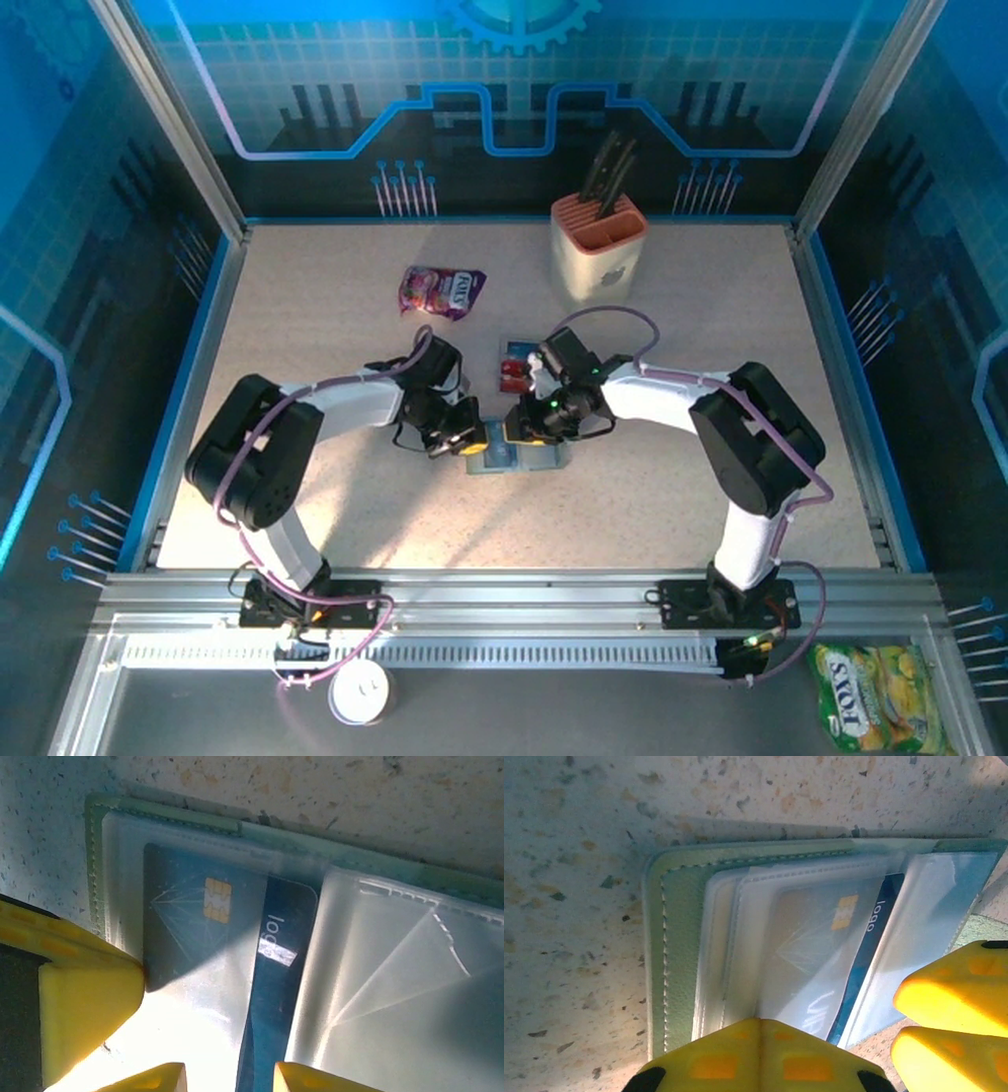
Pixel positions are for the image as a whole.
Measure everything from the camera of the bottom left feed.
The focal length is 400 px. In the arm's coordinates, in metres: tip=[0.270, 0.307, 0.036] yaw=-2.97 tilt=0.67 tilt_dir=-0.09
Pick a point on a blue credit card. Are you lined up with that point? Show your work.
Blue credit card: at (213, 951)
Where the gripper would land if lowered straight down: (275, 1042)
Gap right in the image ≈ -0.021 m
Gap up in the image ≈ 0.023 m
Image right, in the arm's axes = (cos(yaw), sin(yaw)) = (cos(-2.97), sin(-2.97)) = (-0.985, -0.171)
Image up, in the arm's axes = (-sin(yaw), cos(yaw)) = (0.171, -0.985)
Move = gap right × image right + gap up × image up = -0.021 × (-0.985, -0.171) + 0.023 × (0.171, -0.985) = (0.025, -0.019) m
Target = tip + move = (0.270, 0.307) + (0.025, -0.019) = (0.295, 0.288) m
Length of the move = √(0.025² + (-0.019)²) = 0.031 m
Lined up (within 0.02 m)? 0.031 ≥ 0.02, so no
